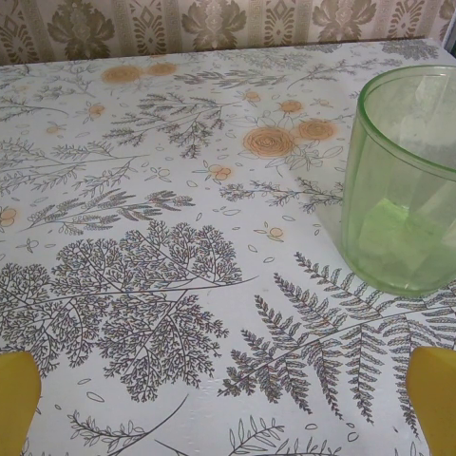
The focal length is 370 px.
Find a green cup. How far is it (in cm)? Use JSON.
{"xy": [429, 180], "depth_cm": 12.9}
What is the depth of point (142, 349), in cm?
18.0
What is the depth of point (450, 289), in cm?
19.7
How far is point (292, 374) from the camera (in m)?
0.170
